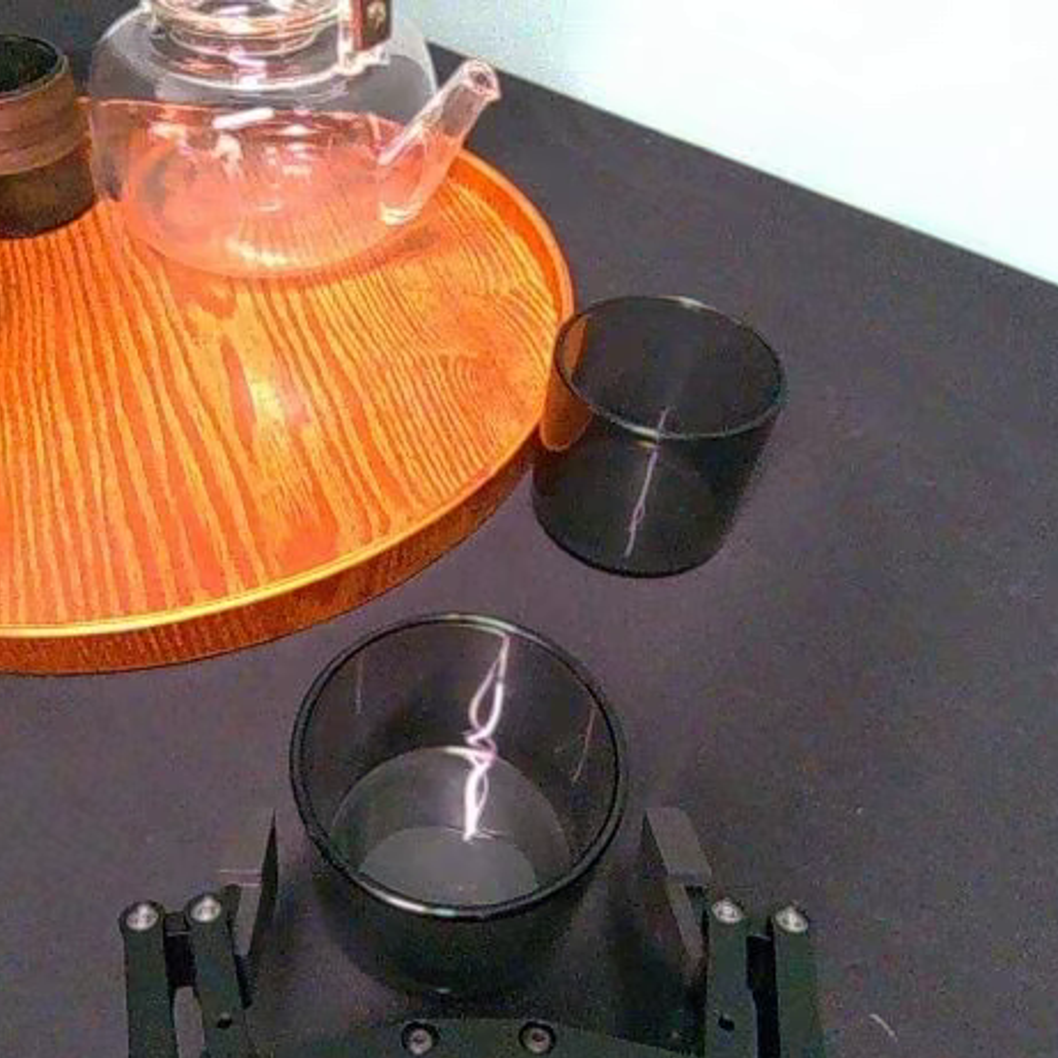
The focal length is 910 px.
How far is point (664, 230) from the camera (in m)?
0.40
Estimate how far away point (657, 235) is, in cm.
40.1
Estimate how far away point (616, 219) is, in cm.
40.9
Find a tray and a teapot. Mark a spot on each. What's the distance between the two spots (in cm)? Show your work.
Tray: at (175, 464), depth ≈ 29.9 cm
Teapot: at (271, 136), depth ≈ 32.3 cm
Gap across the image ≈ 12.4 cm
Depth gap = 32.3 - 29.9 = 2.4 cm
Total distance = sqrt(gap across the image^2 + depth gap^2) = sqrt(12.4^2 + 2.4^2) = 12.6 cm
